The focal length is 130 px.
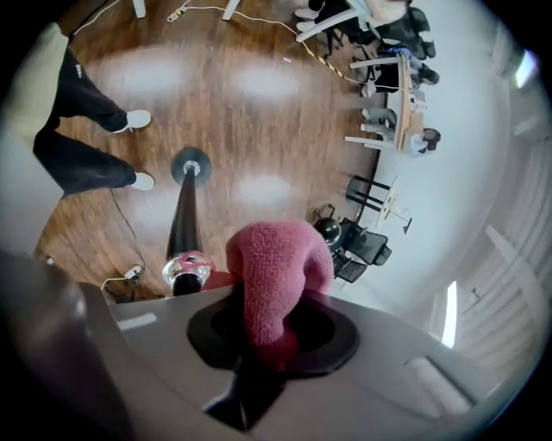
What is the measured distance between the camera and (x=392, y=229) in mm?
2254

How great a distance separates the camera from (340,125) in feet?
4.436

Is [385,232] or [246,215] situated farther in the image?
[385,232]

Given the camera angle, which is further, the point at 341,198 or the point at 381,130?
the point at 341,198

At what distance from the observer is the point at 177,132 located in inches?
25.47

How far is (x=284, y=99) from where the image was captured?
0.897 m

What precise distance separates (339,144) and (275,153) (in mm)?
994

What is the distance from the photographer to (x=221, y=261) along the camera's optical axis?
1317 mm

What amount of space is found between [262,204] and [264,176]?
28.5 cm

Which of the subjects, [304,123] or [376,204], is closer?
[304,123]

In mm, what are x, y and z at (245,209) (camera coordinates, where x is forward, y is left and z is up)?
(1211, 297, 64)

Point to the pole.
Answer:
(182, 220)

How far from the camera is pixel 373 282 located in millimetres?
2830

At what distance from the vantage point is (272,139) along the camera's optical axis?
1032mm

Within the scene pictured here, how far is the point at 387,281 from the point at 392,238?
1196mm

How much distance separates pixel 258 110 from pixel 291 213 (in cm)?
111.4

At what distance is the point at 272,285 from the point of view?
2.51 inches

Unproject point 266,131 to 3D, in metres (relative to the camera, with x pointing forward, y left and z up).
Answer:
(0.968, 0.088, 0.710)
